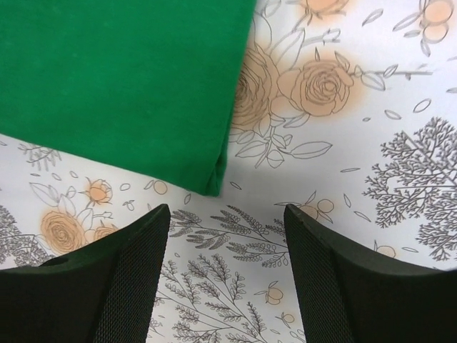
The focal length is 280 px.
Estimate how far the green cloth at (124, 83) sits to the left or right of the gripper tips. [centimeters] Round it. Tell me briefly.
Probably 5 centimetres left.
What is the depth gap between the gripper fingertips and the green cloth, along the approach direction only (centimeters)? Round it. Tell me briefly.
Roughly 5 centimetres ahead of the tips.
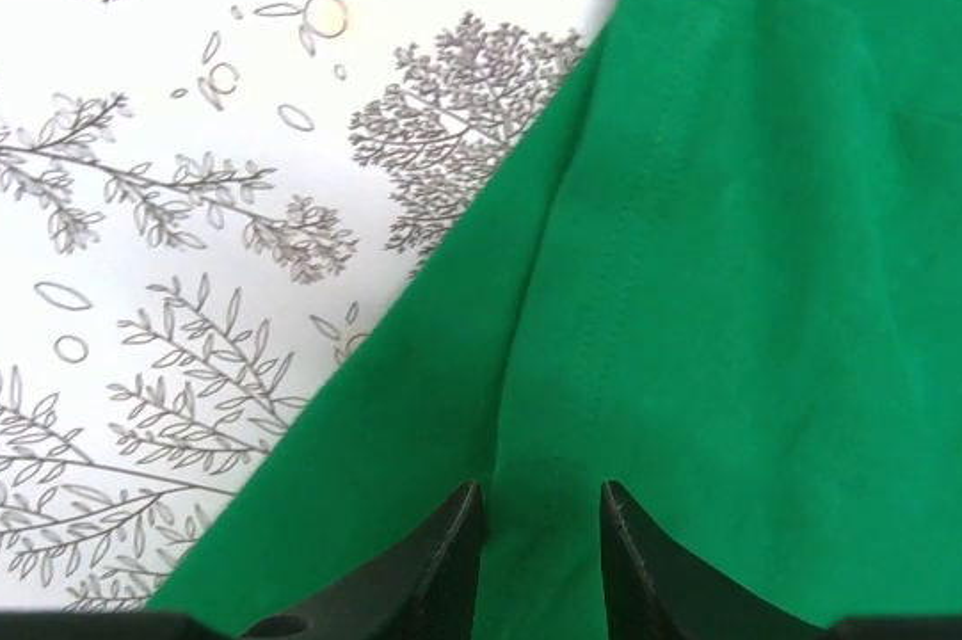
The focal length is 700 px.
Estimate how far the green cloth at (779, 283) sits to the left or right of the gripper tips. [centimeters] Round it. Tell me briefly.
Probably 6 centimetres right.
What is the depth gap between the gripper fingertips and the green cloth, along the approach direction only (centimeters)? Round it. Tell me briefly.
Roughly 5 centimetres ahead of the tips.
